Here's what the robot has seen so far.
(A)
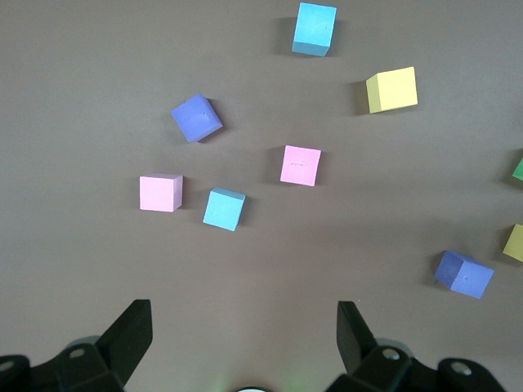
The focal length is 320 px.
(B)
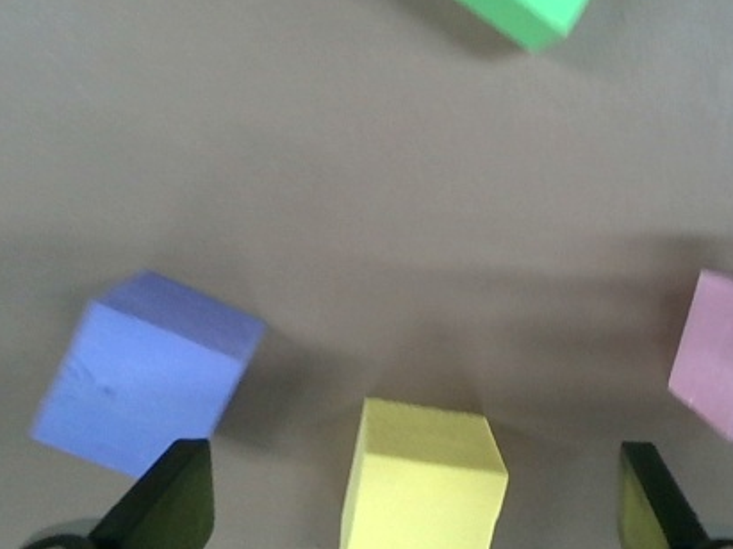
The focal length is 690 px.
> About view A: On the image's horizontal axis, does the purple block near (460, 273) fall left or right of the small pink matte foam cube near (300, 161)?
right
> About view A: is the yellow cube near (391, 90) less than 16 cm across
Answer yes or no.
yes
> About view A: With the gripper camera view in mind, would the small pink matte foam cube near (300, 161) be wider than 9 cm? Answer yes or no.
no
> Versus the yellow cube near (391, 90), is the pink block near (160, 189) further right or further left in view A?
left
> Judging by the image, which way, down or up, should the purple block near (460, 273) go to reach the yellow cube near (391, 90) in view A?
up
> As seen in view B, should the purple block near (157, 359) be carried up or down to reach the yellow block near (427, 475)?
down
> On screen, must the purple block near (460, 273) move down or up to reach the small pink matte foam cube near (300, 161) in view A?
up
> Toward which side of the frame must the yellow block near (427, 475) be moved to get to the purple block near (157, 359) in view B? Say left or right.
left
